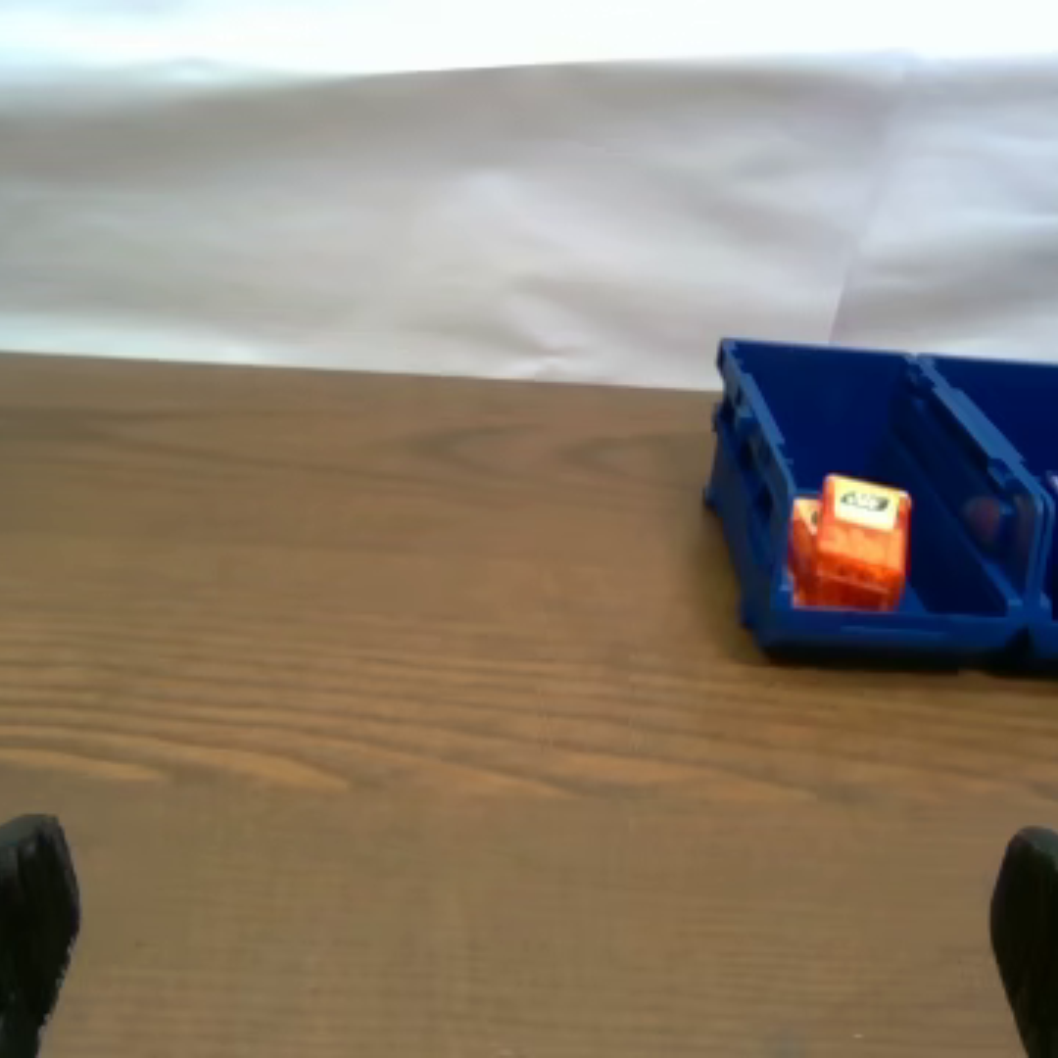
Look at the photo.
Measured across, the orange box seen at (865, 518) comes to 1.4 inches.
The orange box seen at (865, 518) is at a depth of 15.7 inches.
